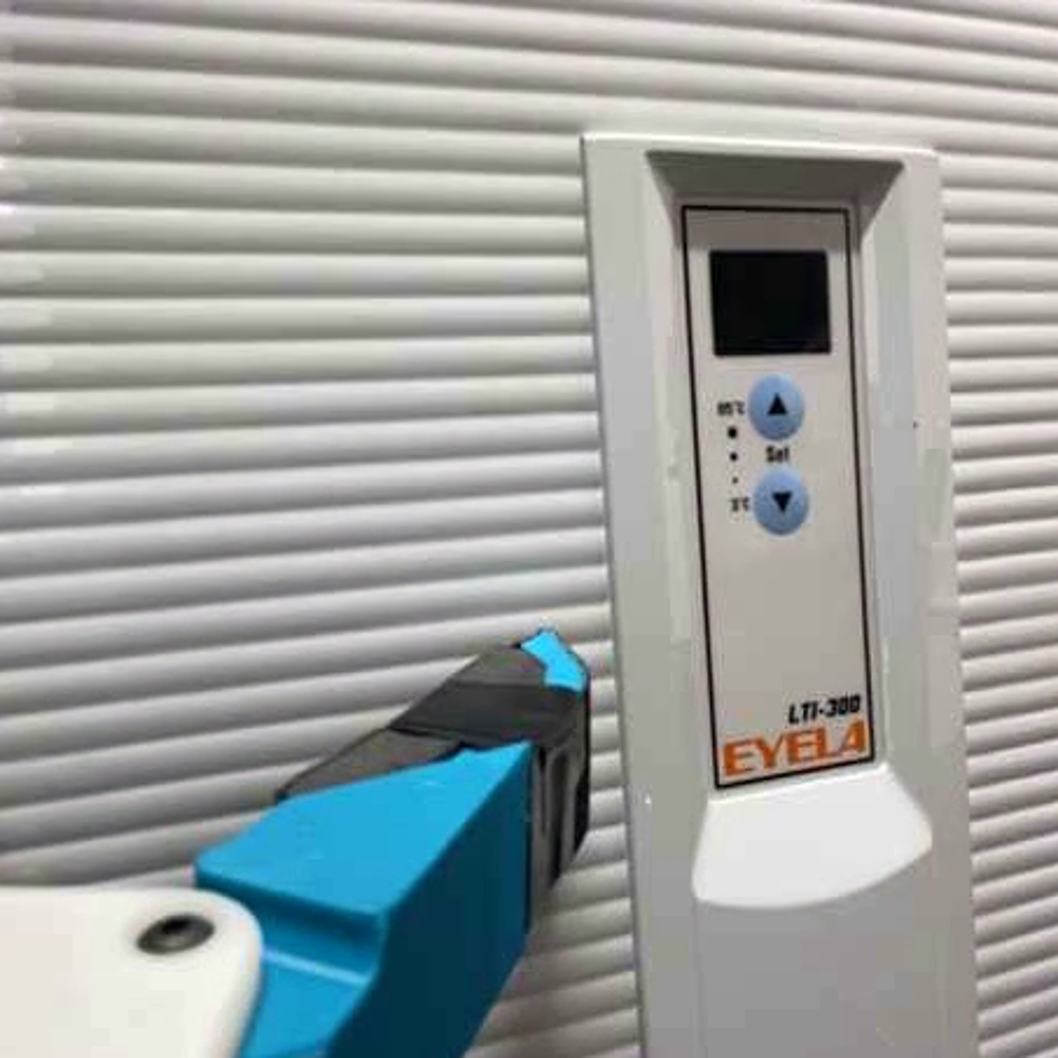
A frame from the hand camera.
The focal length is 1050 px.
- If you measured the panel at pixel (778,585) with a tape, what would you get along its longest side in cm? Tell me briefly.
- Approximately 12.0 cm.
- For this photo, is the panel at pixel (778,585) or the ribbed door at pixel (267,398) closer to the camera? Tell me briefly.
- The closer one is the ribbed door.
